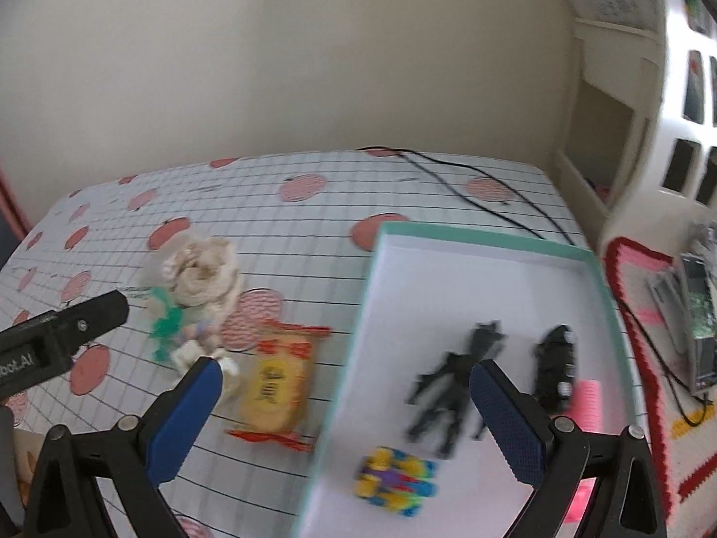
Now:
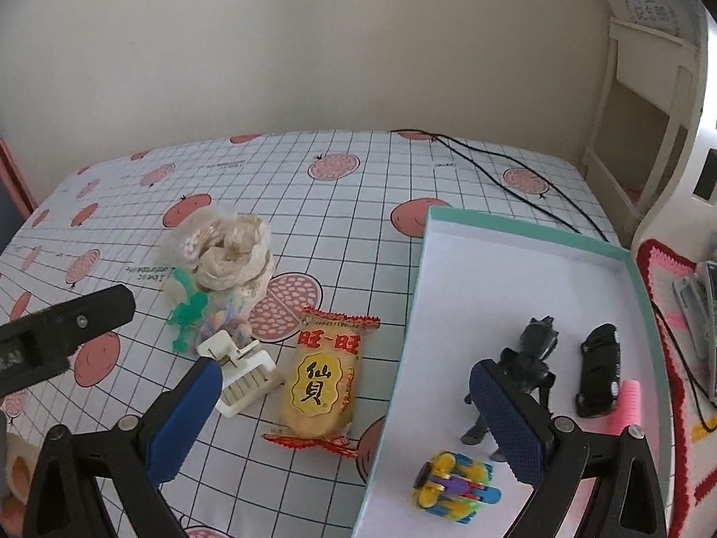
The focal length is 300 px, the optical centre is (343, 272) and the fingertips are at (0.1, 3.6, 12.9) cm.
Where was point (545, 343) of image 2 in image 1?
[490, 347]
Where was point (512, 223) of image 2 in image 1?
[468, 233]
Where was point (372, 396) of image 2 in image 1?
[322, 397]
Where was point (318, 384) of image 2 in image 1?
[273, 386]
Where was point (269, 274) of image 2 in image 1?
[238, 291]
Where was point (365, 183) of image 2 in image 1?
[330, 202]
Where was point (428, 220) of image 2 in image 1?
[382, 235]
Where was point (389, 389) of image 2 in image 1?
[336, 391]
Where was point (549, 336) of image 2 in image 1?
[494, 339]
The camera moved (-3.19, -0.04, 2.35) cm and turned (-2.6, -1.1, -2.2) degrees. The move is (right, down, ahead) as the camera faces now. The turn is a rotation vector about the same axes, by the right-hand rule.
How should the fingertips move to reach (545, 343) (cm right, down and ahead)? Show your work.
Same point in image 1: (490, 347)
Lens distortion: too large to triangulate
Depth ~ 16.0 cm
Right of the camera ~ 13.3 cm
Down from the camera ~ 4.7 cm
From the fingertips = (right, down, depth) - fingertips = (13.3, 4.7, 16.0) - (0.1, 3.6, 12.9) = (13.2, 1.1, 3.1) cm
Between the fingers? no
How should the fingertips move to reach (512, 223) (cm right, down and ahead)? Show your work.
Same point in image 1: (468, 233)
Lens distortion: too large to triangulate
Depth ~ 24.1 cm
Right of the camera ~ 15.5 cm
Down from the camera ~ -4.4 cm
From the fingertips = (right, down, depth) - fingertips = (15.5, -4.4, 24.1) - (0.1, 3.6, 12.9) = (15.4, -8.0, 11.2) cm
Between the fingers? no
